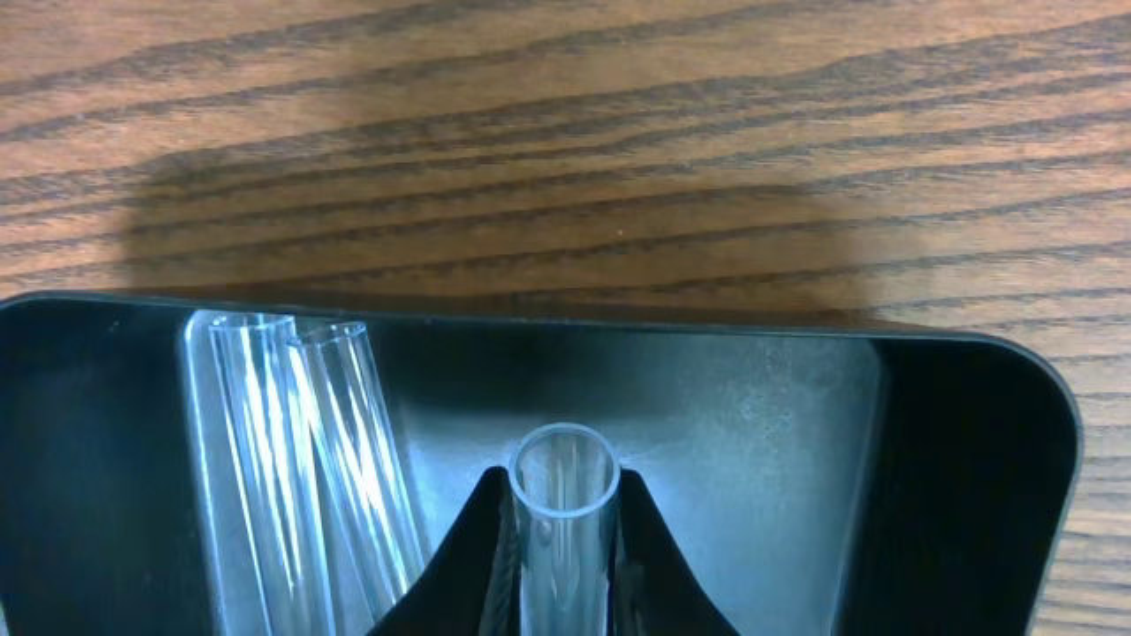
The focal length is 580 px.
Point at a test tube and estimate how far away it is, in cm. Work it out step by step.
Pixel: (269, 435)
Edge pixels: (236, 481), (315, 469)
Apparent size = √((315 - 236)² + (481 - 469)²) = 80 px
Physical size ≈ 2.0 cm
Distance from the camera = focal length × physical size / apparent size = 580 × 2.0 / 80 = 14.5 cm
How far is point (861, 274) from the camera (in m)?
0.13
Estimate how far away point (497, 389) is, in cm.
13.6
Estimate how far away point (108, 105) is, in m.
0.13
